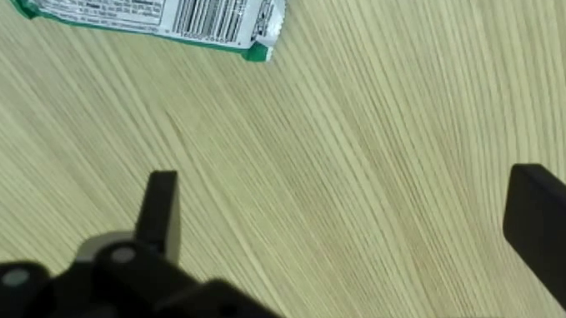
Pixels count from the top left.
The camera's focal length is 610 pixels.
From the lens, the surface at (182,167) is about 37.6 centimeters away.
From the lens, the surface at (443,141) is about 40.1 centimeters away.
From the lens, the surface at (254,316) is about 9.3 centimeters away.
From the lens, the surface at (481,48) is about 36.1 centimeters away.
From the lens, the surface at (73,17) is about 27.1 centimeters away.
